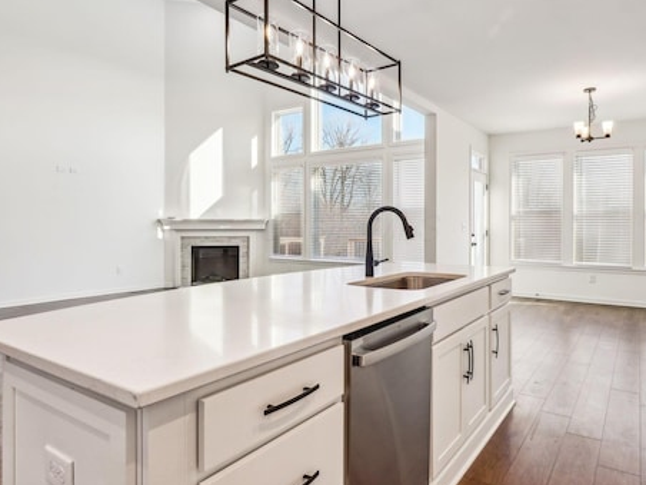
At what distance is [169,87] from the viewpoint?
7834mm

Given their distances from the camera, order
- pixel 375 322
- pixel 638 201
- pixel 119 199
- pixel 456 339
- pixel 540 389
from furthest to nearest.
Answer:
pixel 119 199 > pixel 638 201 > pixel 540 389 > pixel 456 339 > pixel 375 322

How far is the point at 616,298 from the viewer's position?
610 centimetres

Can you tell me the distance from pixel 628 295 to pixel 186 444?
22.5 feet

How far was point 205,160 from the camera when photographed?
8100 millimetres

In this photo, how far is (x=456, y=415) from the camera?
79.8 inches

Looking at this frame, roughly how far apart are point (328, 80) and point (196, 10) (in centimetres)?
716

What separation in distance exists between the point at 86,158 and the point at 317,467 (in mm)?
6924

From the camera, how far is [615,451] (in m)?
2.26

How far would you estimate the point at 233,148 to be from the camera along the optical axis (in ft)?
27.1

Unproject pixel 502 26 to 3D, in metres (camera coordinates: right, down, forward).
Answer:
(1.37, -1.64, 3.26)

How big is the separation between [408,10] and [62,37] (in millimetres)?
5727

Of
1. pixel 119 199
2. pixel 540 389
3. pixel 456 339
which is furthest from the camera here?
pixel 119 199

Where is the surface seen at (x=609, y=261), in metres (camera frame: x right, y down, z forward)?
(4.10, 0.26, 6.15)

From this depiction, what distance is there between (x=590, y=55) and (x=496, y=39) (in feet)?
3.14

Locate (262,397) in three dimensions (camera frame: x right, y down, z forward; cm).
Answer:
(-13, 34, 102)

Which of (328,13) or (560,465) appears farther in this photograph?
(328,13)

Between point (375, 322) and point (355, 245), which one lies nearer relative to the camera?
point (375, 322)

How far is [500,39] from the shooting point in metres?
3.49

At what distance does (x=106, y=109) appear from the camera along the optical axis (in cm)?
706

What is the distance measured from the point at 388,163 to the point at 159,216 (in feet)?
13.1

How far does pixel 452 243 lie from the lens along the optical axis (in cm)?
583

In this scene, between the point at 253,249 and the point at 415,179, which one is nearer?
the point at 415,179
